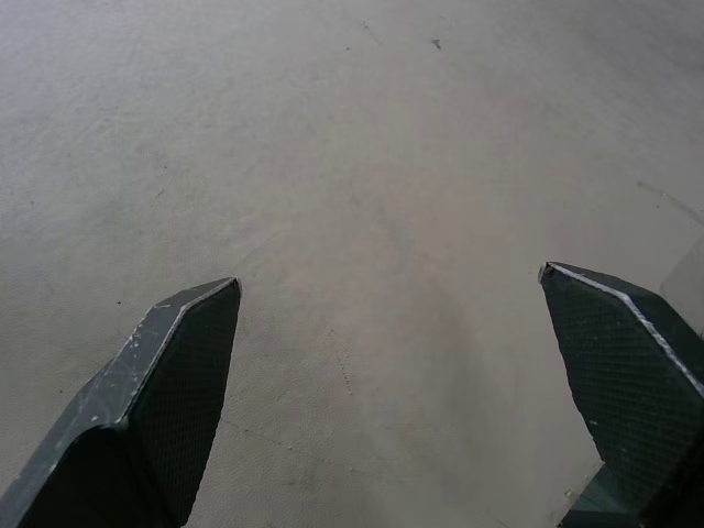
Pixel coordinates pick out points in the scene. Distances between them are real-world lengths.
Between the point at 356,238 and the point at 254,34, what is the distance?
0.110 metres

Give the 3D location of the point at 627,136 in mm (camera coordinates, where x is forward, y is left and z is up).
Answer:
(211, -135, 63)

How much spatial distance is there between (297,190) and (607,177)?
13.8 cm

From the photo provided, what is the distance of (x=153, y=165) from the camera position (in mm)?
137

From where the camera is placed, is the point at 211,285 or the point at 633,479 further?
the point at 211,285

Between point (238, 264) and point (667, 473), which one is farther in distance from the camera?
point (238, 264)

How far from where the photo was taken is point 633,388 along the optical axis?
0.223 ft

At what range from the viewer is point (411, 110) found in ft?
0.599

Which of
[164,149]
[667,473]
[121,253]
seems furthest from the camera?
[164,149]

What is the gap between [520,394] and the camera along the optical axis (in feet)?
0.406

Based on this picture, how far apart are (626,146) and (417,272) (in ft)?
0.467

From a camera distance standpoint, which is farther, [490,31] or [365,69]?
[490,31]

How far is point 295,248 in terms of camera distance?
5.25 inches

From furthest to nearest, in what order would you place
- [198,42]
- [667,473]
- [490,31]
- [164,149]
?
1. [490,31]
2. [198,42]
3. [164,149]
4. [667,473]

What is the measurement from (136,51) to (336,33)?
0.087 meters

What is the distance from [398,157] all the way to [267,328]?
0.279 feet

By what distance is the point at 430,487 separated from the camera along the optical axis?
0.106 m

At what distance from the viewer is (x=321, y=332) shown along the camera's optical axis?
0.121m

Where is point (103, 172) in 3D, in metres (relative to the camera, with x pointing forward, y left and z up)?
(0.132, 0.076, 0.029)

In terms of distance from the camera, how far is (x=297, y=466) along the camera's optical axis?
10.2cm

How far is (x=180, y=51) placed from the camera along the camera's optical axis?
6.65 inches

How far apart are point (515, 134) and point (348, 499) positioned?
0.161 m

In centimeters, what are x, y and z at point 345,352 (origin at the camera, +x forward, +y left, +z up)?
(12.0, 0.2, -2.4)
